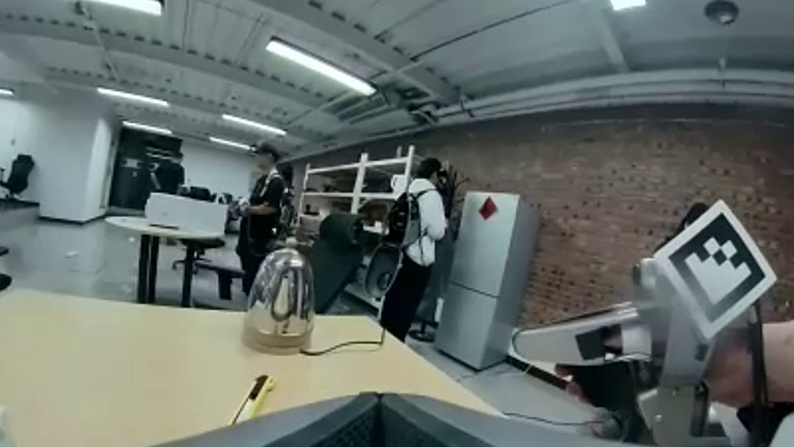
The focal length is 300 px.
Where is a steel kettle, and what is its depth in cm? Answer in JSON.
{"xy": [282, 302], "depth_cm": 58.4}
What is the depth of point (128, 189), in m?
4.618
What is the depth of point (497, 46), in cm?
230.5
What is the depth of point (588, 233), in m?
2.285
